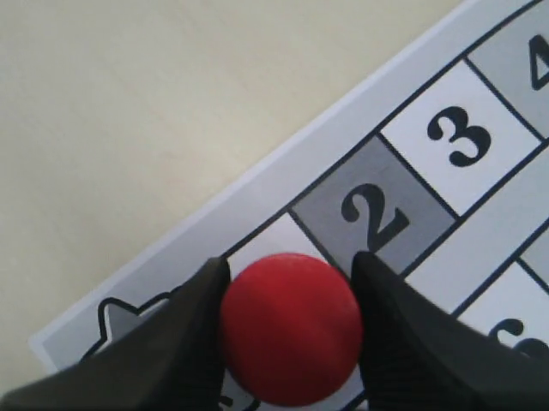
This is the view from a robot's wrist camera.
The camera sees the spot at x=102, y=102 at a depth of 17.6 cm.
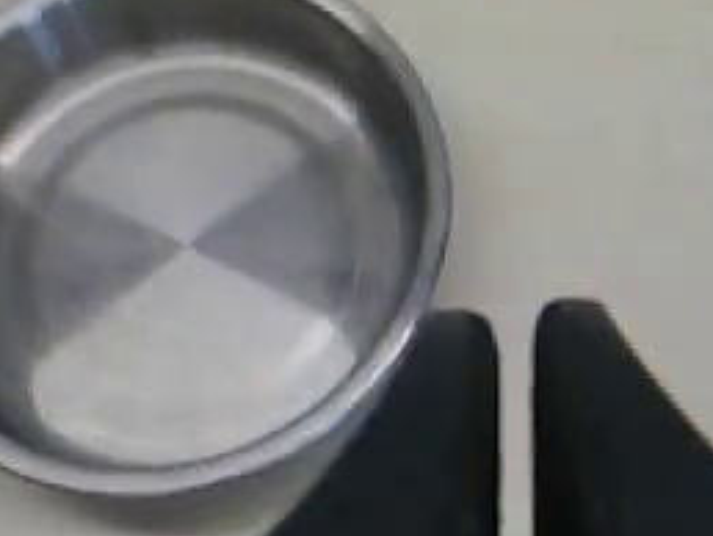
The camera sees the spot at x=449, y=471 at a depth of 8.9 cm.
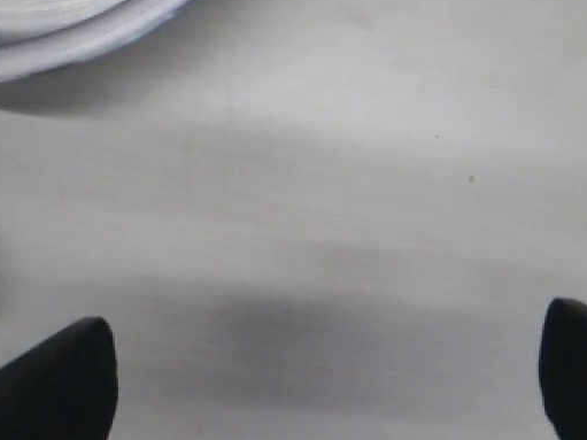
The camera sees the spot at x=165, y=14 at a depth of 12.5 cm.
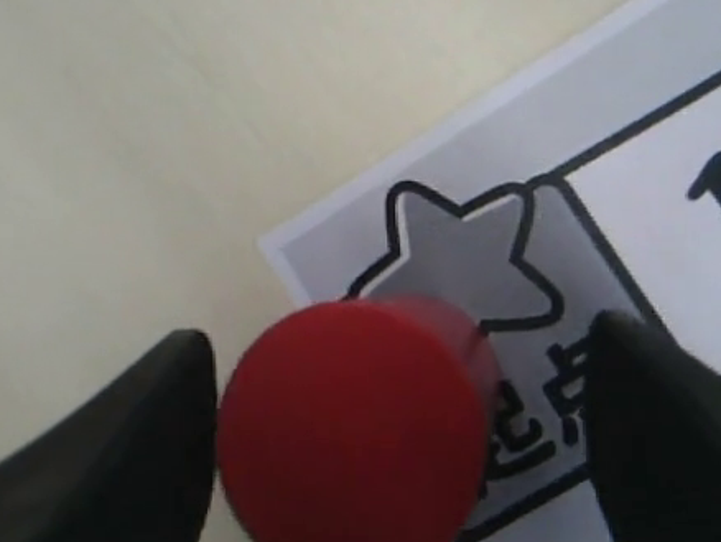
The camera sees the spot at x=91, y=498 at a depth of 7.7 cm.
